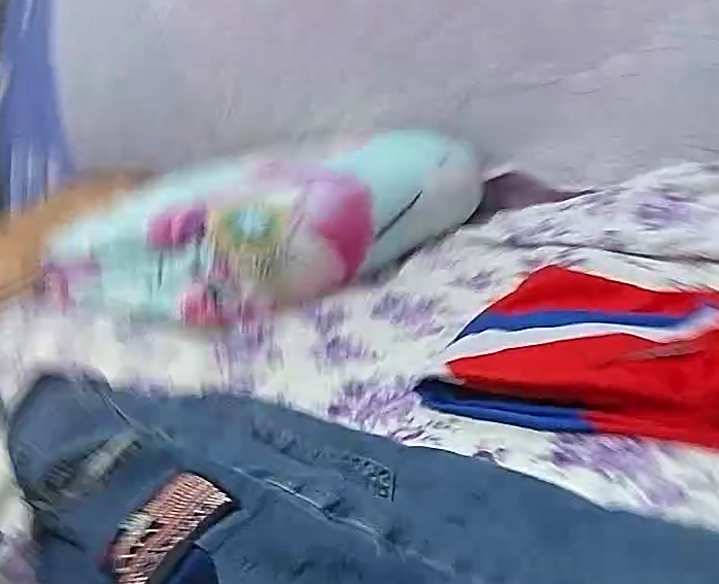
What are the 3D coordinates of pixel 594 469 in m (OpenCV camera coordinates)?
(0.119, 0.090, 0.298)

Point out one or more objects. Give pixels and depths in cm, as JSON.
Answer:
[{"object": "rolled flowered blanket", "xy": [267, 229], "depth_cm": 56.7}]

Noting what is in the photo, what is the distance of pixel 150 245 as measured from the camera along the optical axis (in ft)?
2.07

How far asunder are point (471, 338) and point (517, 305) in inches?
2.32

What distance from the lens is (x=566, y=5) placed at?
690mm

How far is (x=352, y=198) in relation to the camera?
25.50 inches

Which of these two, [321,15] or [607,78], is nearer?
[607,78]

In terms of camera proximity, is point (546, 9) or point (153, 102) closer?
point (546, 9)

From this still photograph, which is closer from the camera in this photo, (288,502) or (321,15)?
(288,502)

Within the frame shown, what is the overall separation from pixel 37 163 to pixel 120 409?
1.23 m

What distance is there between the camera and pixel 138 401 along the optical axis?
32.8cm

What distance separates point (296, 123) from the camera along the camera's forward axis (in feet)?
3.16

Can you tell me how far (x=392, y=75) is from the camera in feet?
2.81

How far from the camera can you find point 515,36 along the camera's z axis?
74.4 centimetres

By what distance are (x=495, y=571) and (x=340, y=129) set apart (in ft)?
2.64

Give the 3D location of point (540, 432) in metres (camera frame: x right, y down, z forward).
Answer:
(0.104, 0.081, 0.348)

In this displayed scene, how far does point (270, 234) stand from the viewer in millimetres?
567

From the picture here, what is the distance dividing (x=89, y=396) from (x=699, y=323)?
1.240ft
